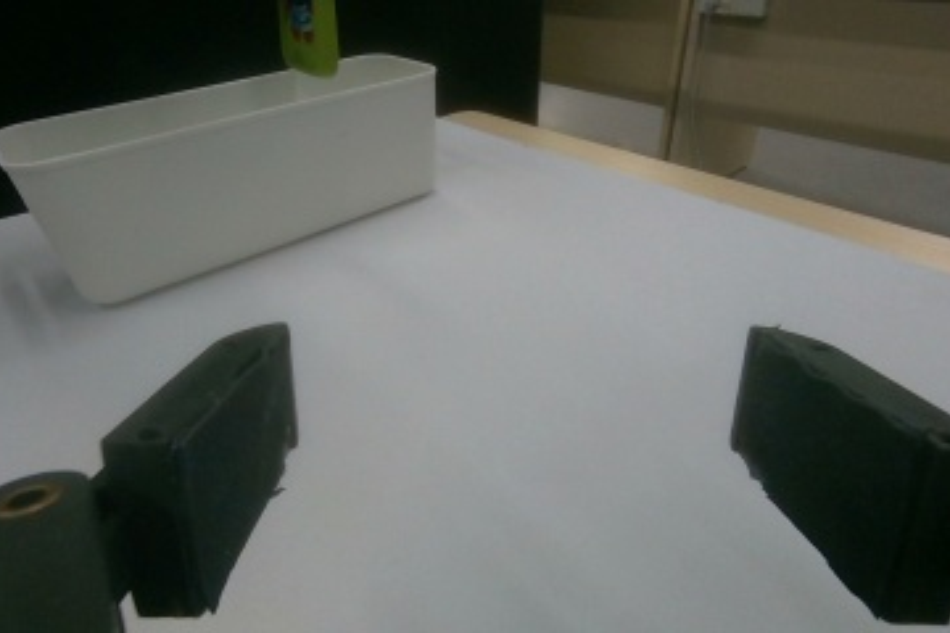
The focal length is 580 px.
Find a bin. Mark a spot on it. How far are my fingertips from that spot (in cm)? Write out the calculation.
Where the fingertips would meet: pixel (506, 349), depth: about 11.2 cm
Bin: pixel (217, 159), depth: about 34.5 cm
Forward = object depth - fingertip depth = 34.5 - 11.2 = 23.3 cm
Right of the fingertips: about -15.6 cm
Down from the fingertips: about -10.1 cm
Distance = sqrt(forward^2 + right^2 + down^2) = sqrt(23.3^2 + (-15.6)^2 + (-10.1)^2) = 29.8 cm
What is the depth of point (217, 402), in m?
0.070
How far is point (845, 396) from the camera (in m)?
0.077
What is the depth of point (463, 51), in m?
1.216
